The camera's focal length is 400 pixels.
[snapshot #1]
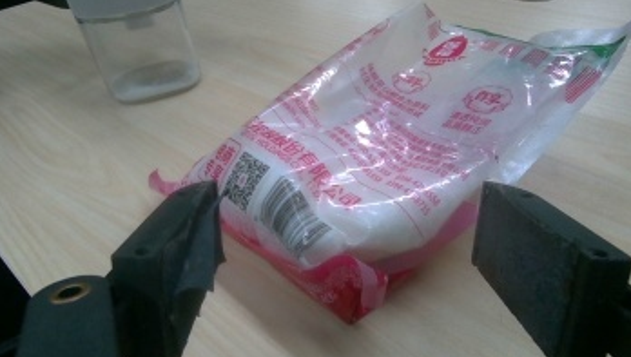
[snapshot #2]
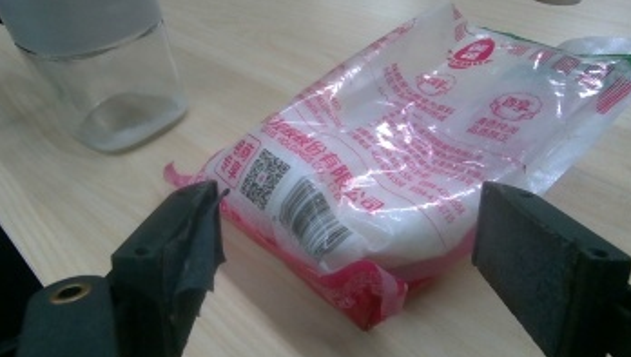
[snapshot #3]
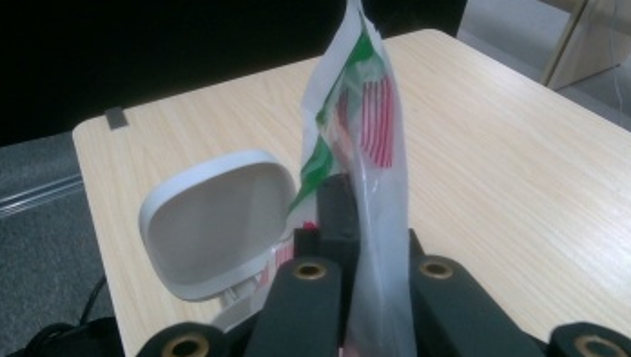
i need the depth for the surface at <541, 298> It's 0.324 meters away.
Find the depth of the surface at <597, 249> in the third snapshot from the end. I'd estimate 0.067 meters.
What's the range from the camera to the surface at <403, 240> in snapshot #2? Its depth is about 0.138 meters.
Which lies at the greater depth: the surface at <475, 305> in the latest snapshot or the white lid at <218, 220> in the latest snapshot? The white lid at <218, 220> in the latest snapshot is deeper.
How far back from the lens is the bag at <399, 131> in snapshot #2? Depth: 0.175 meters.
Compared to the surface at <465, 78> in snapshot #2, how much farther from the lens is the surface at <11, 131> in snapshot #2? It's 0.076 meters farther away.
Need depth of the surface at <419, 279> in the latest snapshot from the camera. It's roughly 0.070 meters from the lens.
